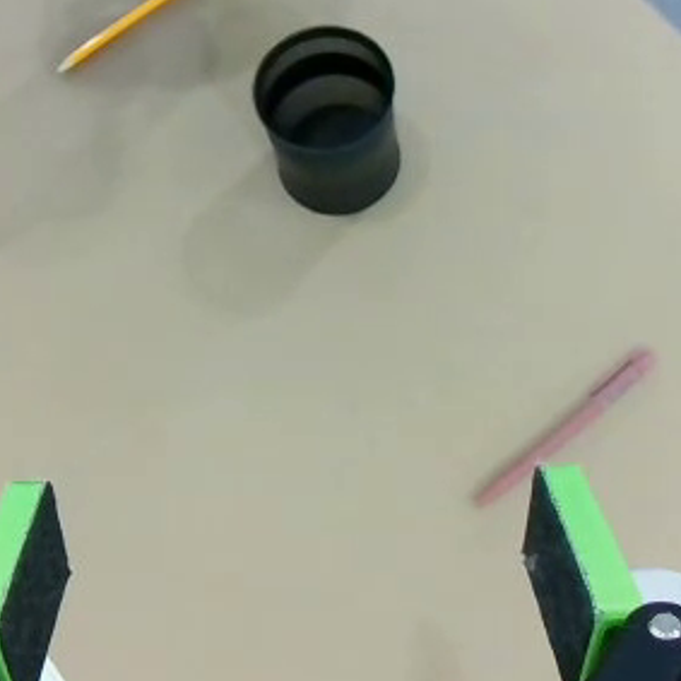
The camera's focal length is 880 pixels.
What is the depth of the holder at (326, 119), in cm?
55.7
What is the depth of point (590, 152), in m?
0.56
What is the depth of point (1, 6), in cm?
68.0
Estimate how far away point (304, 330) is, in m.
0.55
